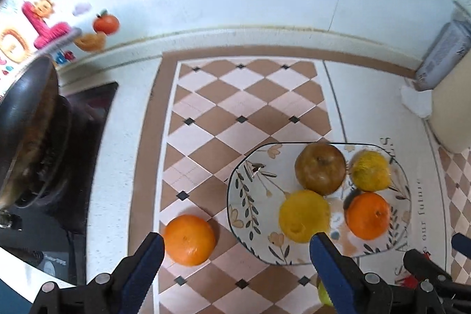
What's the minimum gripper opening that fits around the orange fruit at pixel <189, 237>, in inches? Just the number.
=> 2.5
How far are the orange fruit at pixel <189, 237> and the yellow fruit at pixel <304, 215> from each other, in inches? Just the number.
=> 5.1
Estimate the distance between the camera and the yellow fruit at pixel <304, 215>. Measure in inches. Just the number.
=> 8.4
